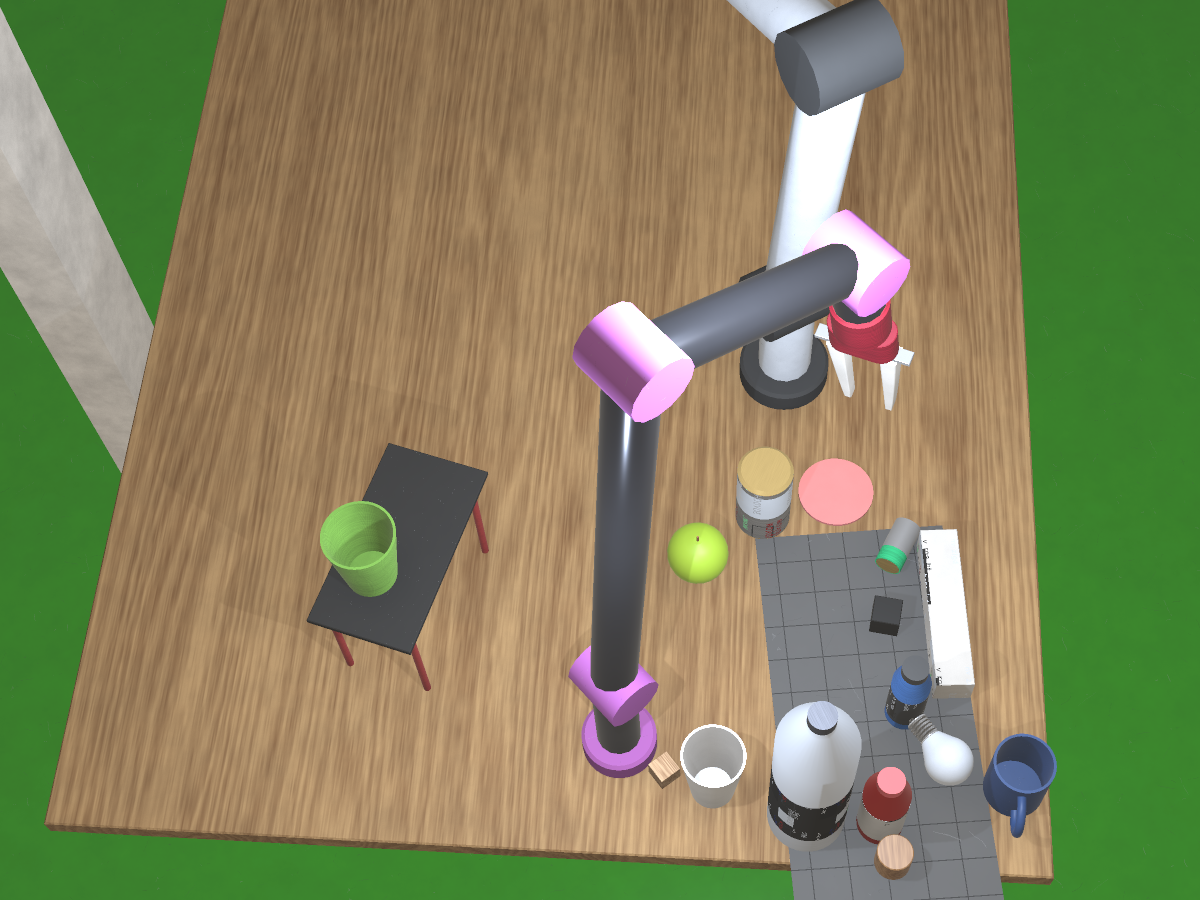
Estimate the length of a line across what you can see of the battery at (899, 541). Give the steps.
True span ≈ 6.8 cm
Opposite edges: (885, 570), (910, 520)
Span in pixels = √((910 - 885)² + (570 - 520)²) = 56 px
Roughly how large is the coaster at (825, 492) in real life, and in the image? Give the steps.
True span ≈ 9.1 cm
Opposite edges: (798, 492), (872, 492)
Span in pixels = 872 - 798 = 74 px
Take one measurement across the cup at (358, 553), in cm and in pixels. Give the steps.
True span ≈ 10.2 cm
Opposite edges: (356, 501), (360, 594)
Span in pixels = √((360 - 356)² + (594 - 501)²) = 93 px
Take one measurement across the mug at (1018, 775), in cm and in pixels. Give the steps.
True span ≈ 9.3 cm
Opposite edges: (1000, 812), (1037, 738)
Span in pixels = √((1037 - 1000)² + (812 - 738)²) = 83 px
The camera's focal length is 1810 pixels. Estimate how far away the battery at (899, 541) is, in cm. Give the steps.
Depth = focal length · true span / span in pixels = 1810 · 6.8 / 56 = 219.8 cm
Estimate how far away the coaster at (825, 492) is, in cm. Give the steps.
Depth = focal length · true span / span in pixels = 1810 · 9.1 / 74 = 222.6 cm
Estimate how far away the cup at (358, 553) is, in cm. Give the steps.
Depth = focal length · true span / span in pixels = 1810 · 10.2 / 93 = 198.5 cm
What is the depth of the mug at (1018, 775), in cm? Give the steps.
Depth = focal length · true span / span in pixels = 1810 · 9.3 / 83 = 202.8 cm
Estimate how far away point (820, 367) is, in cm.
228.4
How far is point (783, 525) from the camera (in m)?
2.194
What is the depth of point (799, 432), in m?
2.280
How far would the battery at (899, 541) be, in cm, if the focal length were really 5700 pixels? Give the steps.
Depth = focal length · true span / span in pixels = 5700 · 6.8 / 56 = 692.1 cm
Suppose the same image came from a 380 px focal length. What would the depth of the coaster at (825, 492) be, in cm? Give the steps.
Depth = focal length · true span / span in pixels = 380 · 9.1 / 74 = 46.7 cm
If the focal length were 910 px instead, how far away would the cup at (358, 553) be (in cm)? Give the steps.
Depth = focal length · true span / span in pixels = 910 · 10.2 / 93 = 99.8 cm
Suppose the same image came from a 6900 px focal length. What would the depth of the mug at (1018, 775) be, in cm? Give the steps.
Depth = focal length · true span / span in pixels = 6900 · 9.3 / 83 = 773.1 cm
